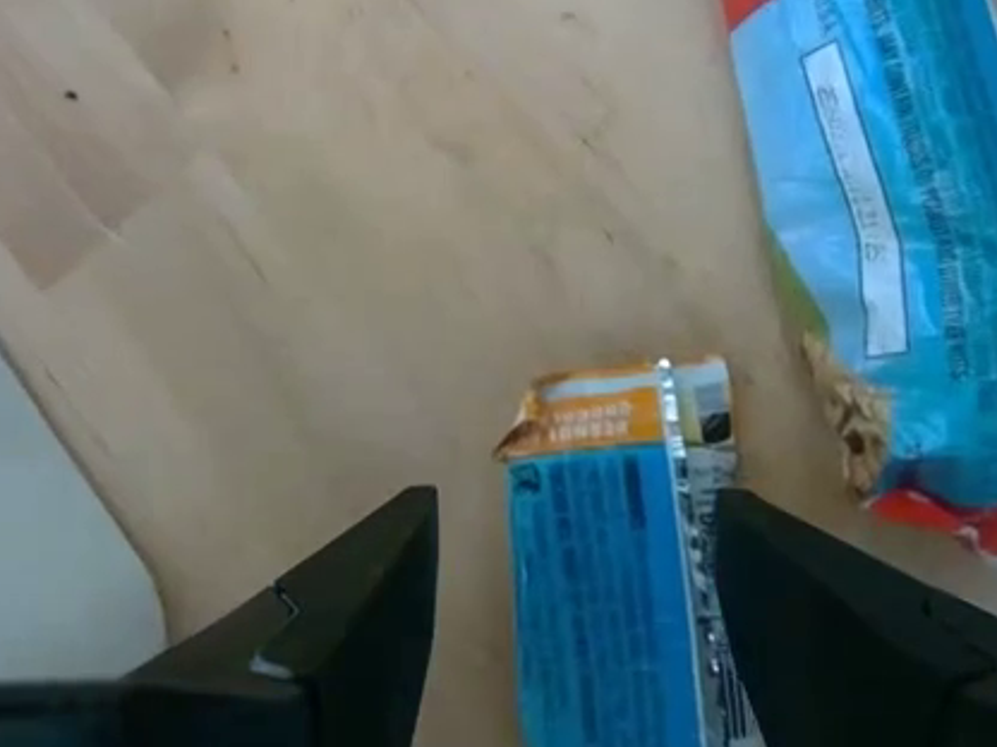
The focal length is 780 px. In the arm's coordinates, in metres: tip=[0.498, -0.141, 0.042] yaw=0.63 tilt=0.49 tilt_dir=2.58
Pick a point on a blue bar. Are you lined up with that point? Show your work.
Blue bar: pixel (617, 575)
Going straight down, the gripper lands at: (580, 518)
Error right in the picture ~ 0.005 m
Error up in the picture ~ -0.009 m
Picture right, in the arm's axes = (cos(yaw), sin(yaw)) = (cos(0.63), sin(0.63)) = (0.808, 0.589)
Picture up, in the arm's axes = (-sin(yaw), cos(yaw)) = (-0.589, 0.808)
Move = error right * picture right + error up * picture up = 0.005 * (0.808, 0.589) + (-0.009) * (-0.589, 0.808) = (0.009, -0.004) m
Goal = tip + move = (0.498, -0.141) + (0.009, -0.004) = (0.507, -0.145) m
Length of the move = sqrt(0.009**2 + (-0.004)**2) = 0.010 m
Lined up (within 0.02 m)? 0.010 < 0.02, so yes
